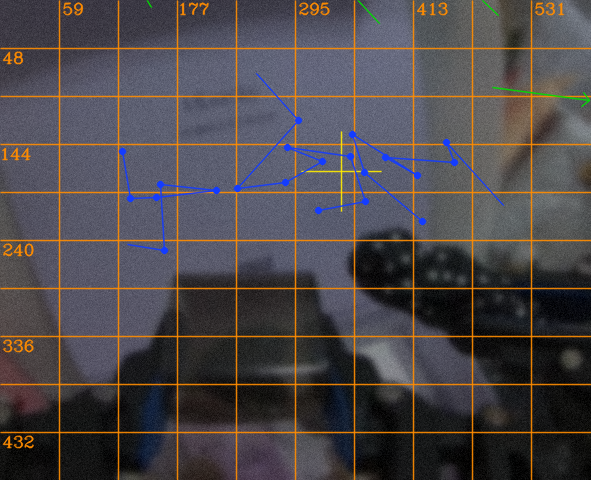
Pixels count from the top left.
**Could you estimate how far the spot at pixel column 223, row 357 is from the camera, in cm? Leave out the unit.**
8.8

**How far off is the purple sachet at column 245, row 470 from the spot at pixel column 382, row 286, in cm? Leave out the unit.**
14.7

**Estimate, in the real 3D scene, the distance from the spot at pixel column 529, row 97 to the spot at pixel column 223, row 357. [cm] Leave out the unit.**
29.9

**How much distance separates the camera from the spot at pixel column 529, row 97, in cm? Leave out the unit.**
23.9

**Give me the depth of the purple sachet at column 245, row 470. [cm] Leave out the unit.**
18.8

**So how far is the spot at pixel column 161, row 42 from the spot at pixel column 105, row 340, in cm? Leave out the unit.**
15.7

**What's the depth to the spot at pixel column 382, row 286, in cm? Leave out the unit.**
12.9

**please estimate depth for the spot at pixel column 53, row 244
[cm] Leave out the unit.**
15.0

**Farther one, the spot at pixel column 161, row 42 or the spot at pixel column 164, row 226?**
spot at pixel column 164, row 226

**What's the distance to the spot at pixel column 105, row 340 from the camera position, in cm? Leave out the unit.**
17.6

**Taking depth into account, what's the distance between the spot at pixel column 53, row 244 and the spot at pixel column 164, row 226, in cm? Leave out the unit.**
5.8

